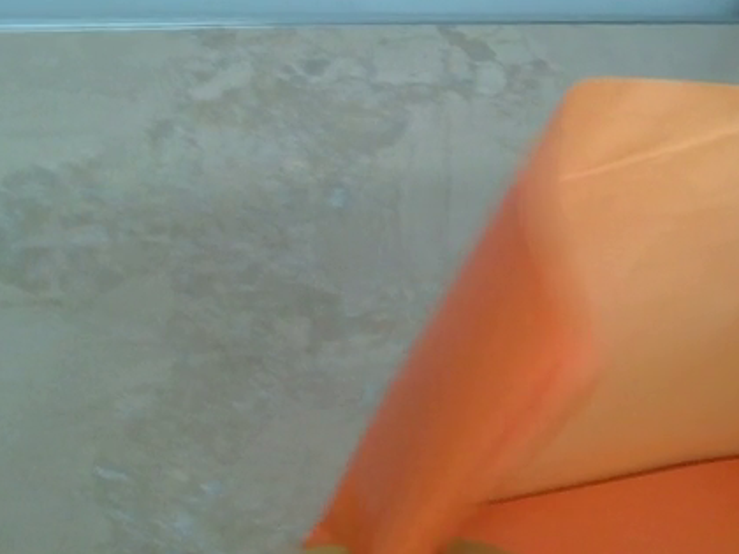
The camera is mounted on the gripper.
(1) From the camera, how far is the spot at (447, 71)?
a. 465 mm b. 888 mm
Solution: a
(2) For the log: distance between the spot at (48, 456) and the spot at (203, 438)?
a. 12 mm b. 54 mm c. 26 mm
Solution: b
(3) Depth comparison between the spot at (203, 438) and the spot at (78, 118): which is farther?
a. the spot at (78, 118) b. the spot at (203, 438)
Solution: a
(4) What's the z-distance of the spot at (48, 456) from the camera?
a. 244 mm b. 135 mm c. 75 mm d. 42 mm
Solution: a
